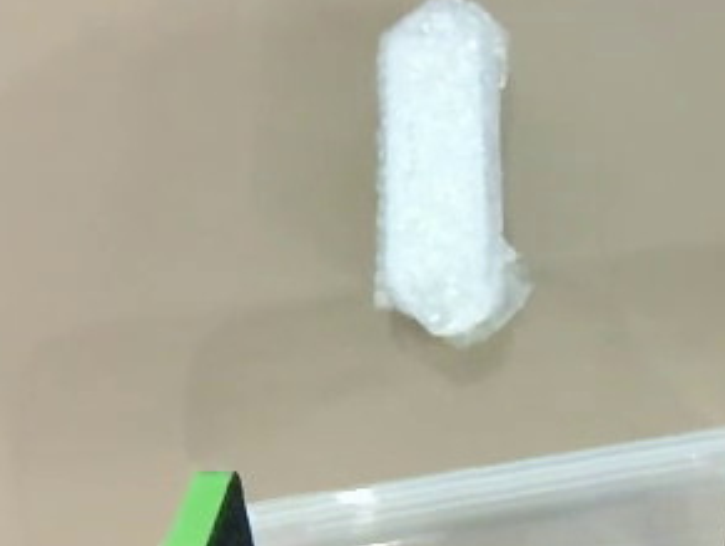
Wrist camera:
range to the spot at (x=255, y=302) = 49.8 centimetres
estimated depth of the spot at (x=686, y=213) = 49.2 centimetres
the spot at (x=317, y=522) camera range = 37.0 centimetres
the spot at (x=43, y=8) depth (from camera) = 56.0 centimetres
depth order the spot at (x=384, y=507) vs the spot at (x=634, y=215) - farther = the spot at (x=634, y=215)
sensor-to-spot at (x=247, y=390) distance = 48.6 centimetres
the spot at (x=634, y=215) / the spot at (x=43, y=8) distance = 39.6 centimetres
